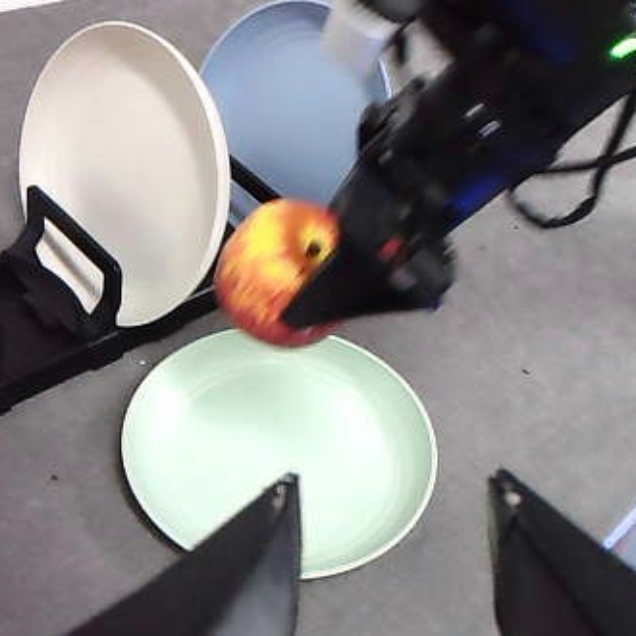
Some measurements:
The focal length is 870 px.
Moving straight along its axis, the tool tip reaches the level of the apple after 30.3 cm.
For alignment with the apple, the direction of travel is left.
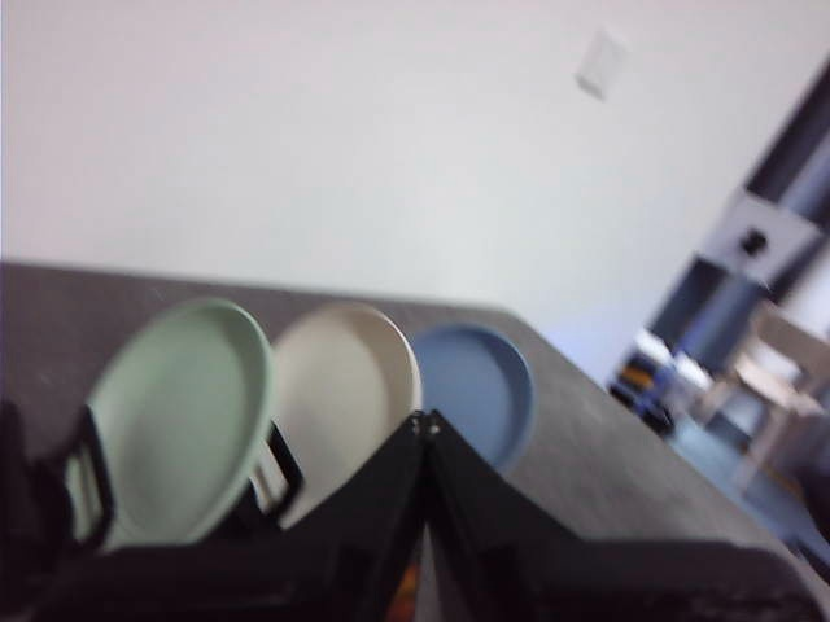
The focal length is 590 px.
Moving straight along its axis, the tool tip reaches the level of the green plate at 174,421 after 29.5 cm.
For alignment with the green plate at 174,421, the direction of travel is left.
